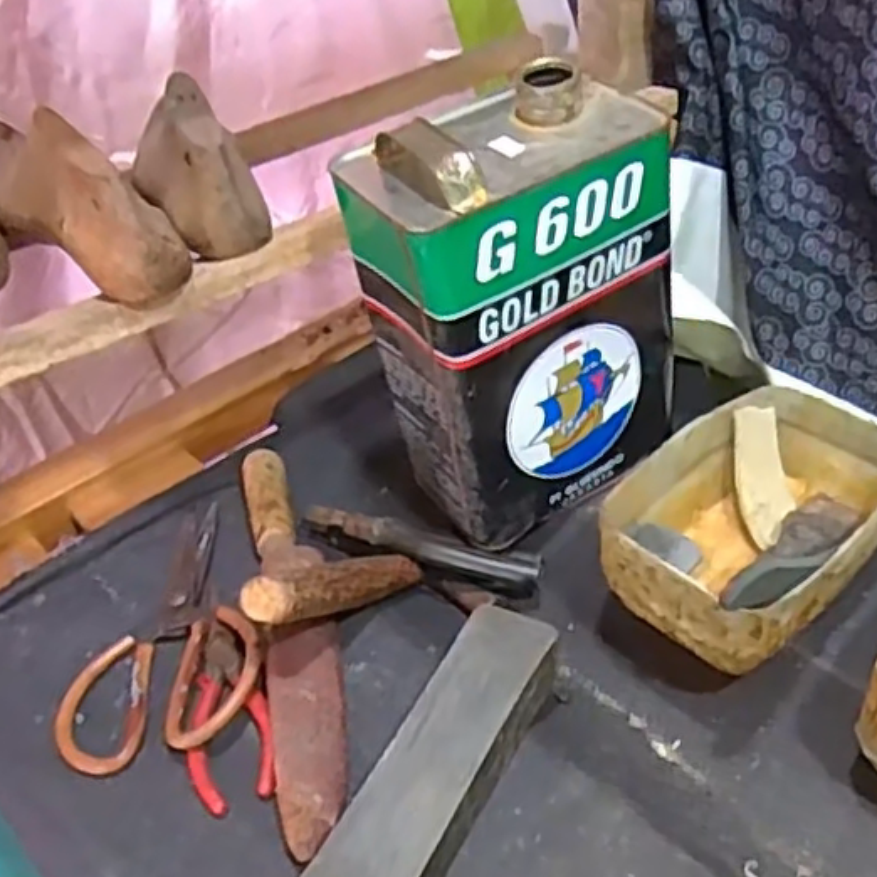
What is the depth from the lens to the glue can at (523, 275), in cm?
57.9
